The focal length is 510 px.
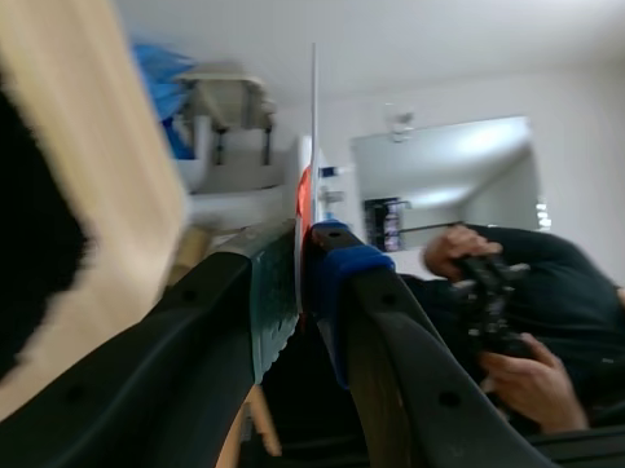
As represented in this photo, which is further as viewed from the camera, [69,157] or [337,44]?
[337,44]

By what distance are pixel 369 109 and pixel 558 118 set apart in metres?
0.89

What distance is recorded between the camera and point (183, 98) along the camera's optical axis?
1962 mm

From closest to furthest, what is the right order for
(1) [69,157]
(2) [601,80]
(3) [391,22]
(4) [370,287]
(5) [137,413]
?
1. (5) [137,413]
2. (4) [370,287]
3. (1) [69,157]
4. (3) [391,22]
5. (2) [601,80]

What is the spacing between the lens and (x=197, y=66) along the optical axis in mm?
2029

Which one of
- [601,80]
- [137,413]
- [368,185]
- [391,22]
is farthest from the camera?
[368,185]

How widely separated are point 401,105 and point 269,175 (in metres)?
0.73

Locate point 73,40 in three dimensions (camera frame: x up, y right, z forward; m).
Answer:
(0.156, -0.192, 0.418)

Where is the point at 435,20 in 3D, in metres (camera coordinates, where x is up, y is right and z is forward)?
(0.795, 0.455, 1.829)

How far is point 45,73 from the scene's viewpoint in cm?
37.8

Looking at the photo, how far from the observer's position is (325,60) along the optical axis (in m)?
2.09

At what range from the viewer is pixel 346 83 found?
2.30 m

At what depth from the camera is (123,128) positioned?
487 mm

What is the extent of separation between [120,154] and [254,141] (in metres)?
2.12

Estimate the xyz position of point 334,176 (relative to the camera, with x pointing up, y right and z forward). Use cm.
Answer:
(28.5, 11.1, 251.0)

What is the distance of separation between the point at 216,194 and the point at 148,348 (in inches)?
97.12

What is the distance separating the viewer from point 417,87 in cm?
238.9

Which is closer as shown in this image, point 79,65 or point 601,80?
point 79,65

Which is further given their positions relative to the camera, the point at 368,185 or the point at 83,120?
the point at 368,185

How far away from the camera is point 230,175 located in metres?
2.59

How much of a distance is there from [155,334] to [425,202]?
3422mm

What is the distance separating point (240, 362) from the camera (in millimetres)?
98

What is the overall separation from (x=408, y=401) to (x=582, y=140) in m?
2.54
